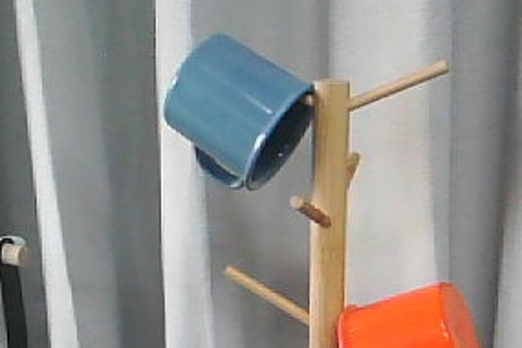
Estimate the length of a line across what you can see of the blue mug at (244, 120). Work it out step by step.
Physical size: about 8.1 cm
Opposite edges: (175, 80), (293, 149)
Size in pixels = sqrt((293 - 175)^2 + (149 - 80)^2) = 137 px
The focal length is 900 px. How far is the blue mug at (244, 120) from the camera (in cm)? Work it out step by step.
Depth = focal length * physical size / size in pixels = 900 * 8.1 / 137 = 53.2 cm
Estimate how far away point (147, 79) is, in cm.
71.1
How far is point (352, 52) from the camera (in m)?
0.654
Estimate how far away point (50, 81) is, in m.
0.683
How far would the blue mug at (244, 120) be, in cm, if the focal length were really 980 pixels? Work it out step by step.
Depth = focal length * physical size / size in pixels = 980 * 8.1 / 137 = 57.9 cm
